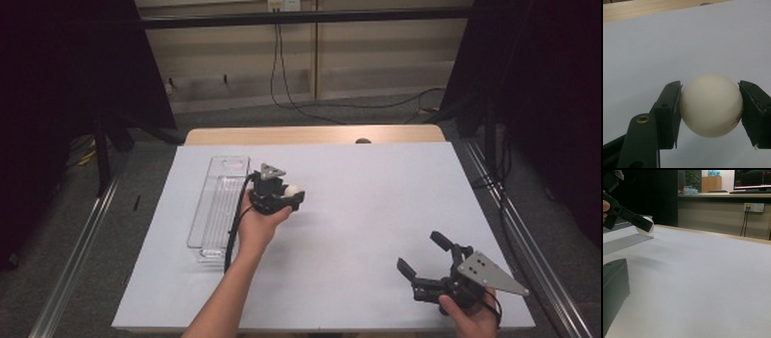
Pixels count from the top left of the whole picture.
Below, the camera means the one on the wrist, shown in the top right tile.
The spot at 672,71 and the spot at 627,25 differ in depth, and the closer of them is the spot at 672,71.
The distance of the spot at 603,133 from the spot at 643,64 is about 10.0 centimeters.
The straight-line distance between the spot at 709,70 and the spot at 672,71 is 5.4 centimeters.
The spot at 603,133 is at a depth of 15.9 centimeters.
Looking through the camera, the spot at 709,70 is about 22.2 centimeters away.
The depth gap between the spot at 643,64 and the farther spot at 728,31 is 6.6 centimeters.
The picture puts the spot at 770,27 at a depth of 30.7 centimeters.
